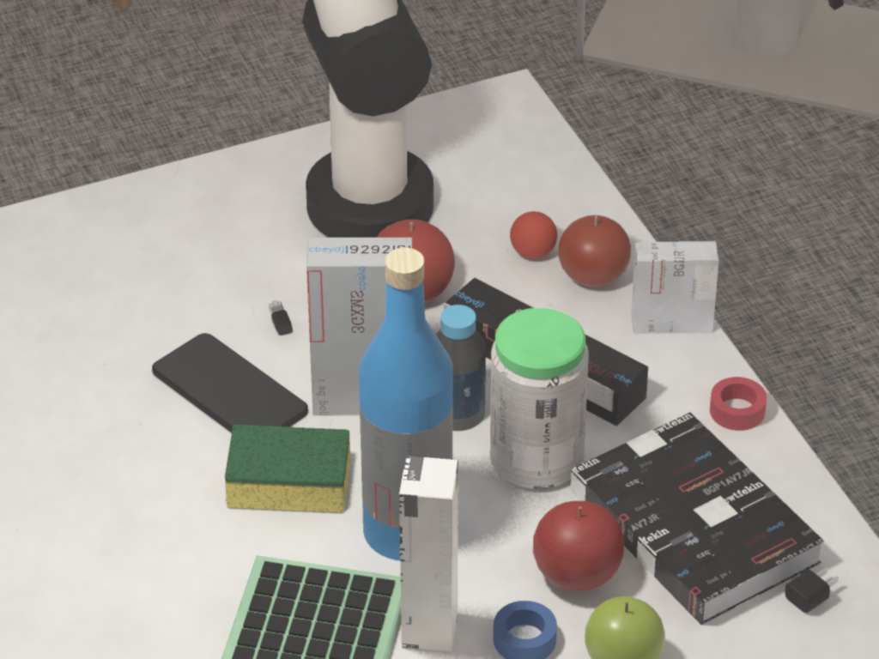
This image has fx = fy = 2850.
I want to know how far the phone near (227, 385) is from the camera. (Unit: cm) Depth: 253 centimetres.
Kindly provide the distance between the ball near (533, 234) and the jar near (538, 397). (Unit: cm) approx 31 centimetres
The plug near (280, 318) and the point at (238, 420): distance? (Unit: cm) 13 centimetres
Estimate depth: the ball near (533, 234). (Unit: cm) Depth: 264 centimetres.
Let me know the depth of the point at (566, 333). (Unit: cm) Maybe 238 centimetres.
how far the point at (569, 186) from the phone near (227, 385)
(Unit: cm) They're about 43 centimetres apart.
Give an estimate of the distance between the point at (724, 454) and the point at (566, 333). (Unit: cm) I get 18 centimetres.
